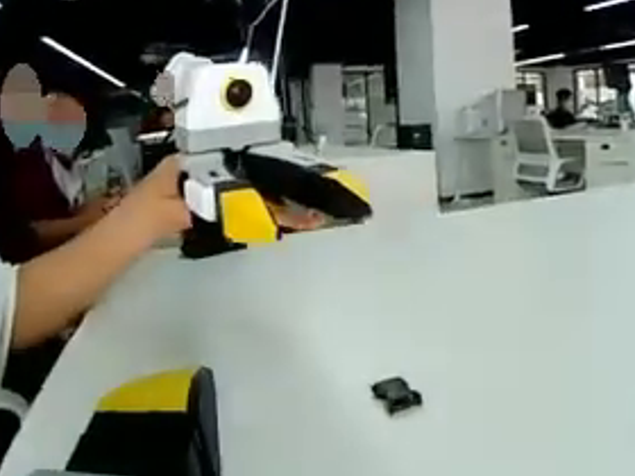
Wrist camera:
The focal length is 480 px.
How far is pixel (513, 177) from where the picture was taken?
365.6 centimetres

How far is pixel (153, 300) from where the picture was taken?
48.0 centimetres

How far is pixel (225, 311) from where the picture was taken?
43.4 centimetres

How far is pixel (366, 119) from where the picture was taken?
569.3 centimetres

